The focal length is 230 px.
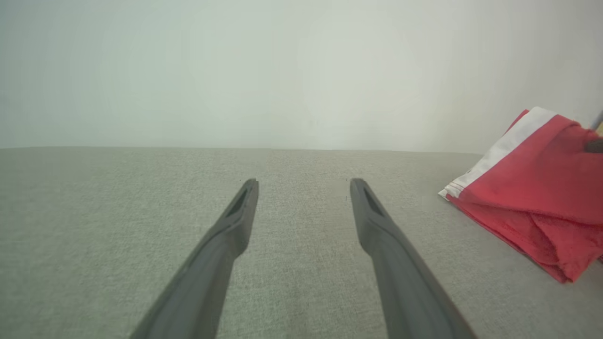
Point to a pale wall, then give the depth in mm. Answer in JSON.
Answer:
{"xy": [235, 70], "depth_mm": 460}

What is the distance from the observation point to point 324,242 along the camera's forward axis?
209 mm

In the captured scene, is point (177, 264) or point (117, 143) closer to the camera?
point (177, 264)

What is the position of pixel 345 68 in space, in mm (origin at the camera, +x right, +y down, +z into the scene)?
(98, -251, 515)

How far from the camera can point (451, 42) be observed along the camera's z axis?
545 millimetres

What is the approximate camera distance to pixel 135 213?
0.668ft

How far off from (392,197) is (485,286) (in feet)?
0.42

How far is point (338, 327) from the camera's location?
0.15 metres

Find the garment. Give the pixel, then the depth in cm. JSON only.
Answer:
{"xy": [532, 197], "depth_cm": 23.9}

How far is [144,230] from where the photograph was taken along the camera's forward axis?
0.618 ft

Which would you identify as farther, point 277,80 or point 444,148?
point 444,148

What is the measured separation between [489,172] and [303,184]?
228 mm

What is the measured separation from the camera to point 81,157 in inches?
10.95

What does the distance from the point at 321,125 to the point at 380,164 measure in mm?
233

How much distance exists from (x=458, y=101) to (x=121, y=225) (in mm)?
797

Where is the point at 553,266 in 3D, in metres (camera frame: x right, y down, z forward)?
(0.263, 0.092, 0.223)

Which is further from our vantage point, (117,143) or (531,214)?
(117,143)

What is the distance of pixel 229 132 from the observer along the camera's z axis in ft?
1.71

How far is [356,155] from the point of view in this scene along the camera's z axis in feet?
1.35

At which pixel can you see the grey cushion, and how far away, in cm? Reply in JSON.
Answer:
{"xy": [118, 212], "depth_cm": 20.2}
